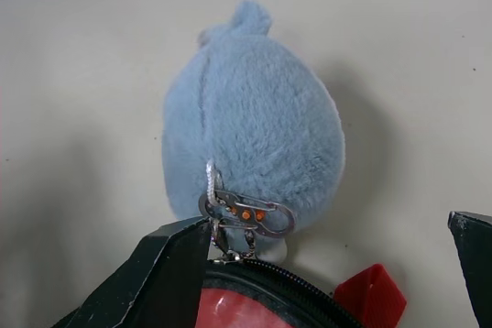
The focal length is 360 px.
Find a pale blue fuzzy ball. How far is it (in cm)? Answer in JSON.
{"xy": [252, 156], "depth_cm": 11.5}
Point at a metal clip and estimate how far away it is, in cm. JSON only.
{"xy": [246, 211], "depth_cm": 11.8}
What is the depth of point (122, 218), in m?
0.17
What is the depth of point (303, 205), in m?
0.12
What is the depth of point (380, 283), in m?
0.13
